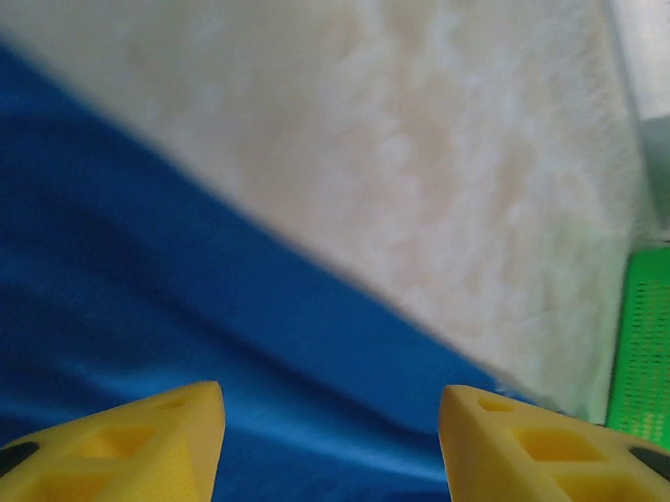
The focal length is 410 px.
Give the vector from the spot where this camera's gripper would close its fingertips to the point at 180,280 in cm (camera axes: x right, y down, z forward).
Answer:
(-4.5, -2.6, 3.1)

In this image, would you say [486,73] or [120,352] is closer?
[120,352]

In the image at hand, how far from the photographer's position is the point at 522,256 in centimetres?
29.4

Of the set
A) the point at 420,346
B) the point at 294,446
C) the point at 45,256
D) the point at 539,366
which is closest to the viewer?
the point at 45,256

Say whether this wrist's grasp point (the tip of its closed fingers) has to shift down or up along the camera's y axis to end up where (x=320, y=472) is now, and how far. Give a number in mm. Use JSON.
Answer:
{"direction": "down", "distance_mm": 55}

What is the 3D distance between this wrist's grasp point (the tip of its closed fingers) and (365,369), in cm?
9.2

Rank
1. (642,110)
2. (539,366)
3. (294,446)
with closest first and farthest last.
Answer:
(294,446) → (539,366) → (642,110)

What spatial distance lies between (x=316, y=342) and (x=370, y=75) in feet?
0.365

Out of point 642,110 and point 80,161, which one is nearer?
point 80,161

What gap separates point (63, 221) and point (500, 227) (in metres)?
0.242

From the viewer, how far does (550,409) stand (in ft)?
1.225

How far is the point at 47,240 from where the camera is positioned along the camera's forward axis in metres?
0.101

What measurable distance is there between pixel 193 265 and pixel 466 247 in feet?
0.545

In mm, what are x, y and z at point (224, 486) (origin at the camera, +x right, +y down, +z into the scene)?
(-35, 79, 139)

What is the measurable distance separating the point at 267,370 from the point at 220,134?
0.270 feet

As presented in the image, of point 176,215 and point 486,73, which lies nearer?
point 176,215

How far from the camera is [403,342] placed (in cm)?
20.4

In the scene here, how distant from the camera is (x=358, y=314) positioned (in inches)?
7.02

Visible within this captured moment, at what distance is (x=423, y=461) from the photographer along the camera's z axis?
0.715ft

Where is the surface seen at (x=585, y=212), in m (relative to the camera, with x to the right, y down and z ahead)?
(0.240, -0.039, 0.380)

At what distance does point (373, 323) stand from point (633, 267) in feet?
1.570

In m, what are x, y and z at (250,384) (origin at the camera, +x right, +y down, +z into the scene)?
(-0.027, 0.045, 0.142)

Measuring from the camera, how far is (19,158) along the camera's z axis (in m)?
0.095

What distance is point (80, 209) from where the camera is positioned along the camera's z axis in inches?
4.12

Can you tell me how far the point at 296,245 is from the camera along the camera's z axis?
0.154 meters

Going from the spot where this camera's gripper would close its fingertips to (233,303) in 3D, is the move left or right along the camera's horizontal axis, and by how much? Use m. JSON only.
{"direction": "left", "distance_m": 0.032}

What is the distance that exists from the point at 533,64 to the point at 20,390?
1.045ft
